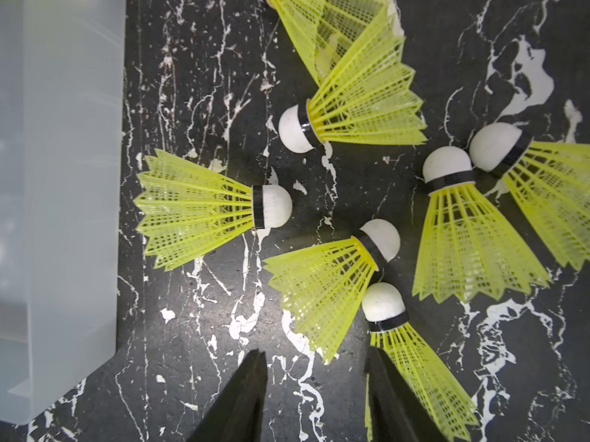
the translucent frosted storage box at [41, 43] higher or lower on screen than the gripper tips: higher
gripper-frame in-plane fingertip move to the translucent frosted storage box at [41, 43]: left 138 millimetres, up 103 millimetres
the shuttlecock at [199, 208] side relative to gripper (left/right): left
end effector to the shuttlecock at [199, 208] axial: 67 millimetres
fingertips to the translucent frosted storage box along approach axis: 85 millimetres
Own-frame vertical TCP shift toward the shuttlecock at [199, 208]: up
